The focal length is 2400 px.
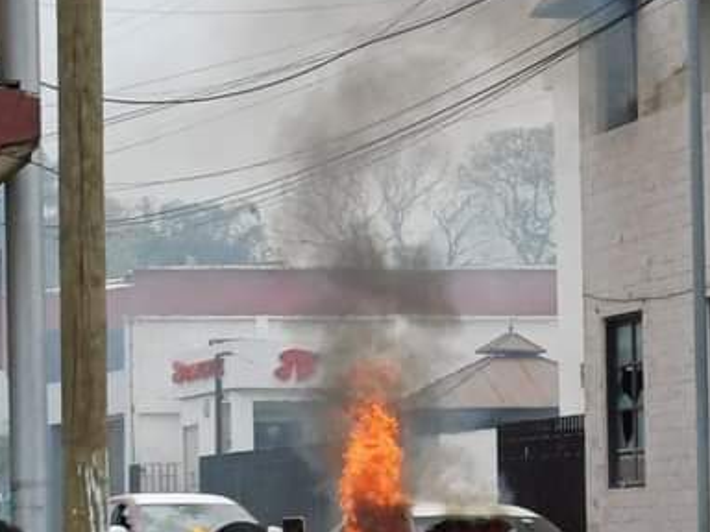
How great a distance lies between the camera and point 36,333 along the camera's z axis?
970cm

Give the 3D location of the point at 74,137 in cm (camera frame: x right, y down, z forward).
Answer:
(-100, -46, 856)

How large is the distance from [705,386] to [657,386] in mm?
5068

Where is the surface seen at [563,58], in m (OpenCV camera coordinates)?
(2.42, -2.42, 27.94)

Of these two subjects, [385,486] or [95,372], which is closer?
[95,372]

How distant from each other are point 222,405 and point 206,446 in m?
1.94

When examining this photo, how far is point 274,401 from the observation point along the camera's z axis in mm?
54286

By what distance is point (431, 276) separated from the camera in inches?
1122

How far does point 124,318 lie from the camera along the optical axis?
59.0 m

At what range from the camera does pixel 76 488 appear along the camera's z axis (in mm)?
8437

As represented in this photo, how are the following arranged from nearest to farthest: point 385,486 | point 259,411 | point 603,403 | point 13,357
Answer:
point 13,357
point 385,486
point 603,403
point 259,411

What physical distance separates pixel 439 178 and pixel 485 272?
29363 millimetres

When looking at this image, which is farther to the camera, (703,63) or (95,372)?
(703,63)

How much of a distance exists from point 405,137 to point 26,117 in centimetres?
1794

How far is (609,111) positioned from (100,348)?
1988cm

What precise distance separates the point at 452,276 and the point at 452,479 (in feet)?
11.1

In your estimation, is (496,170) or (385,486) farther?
(496,170)

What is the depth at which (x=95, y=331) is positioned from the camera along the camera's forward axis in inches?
330

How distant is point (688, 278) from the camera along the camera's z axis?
25658 millimetres

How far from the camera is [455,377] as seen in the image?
1511 inches

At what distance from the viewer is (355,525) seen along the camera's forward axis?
2134 cm

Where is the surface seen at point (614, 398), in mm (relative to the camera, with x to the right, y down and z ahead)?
(3039, 1546, 27999)

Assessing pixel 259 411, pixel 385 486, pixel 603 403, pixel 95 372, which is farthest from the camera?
pixel 259 411
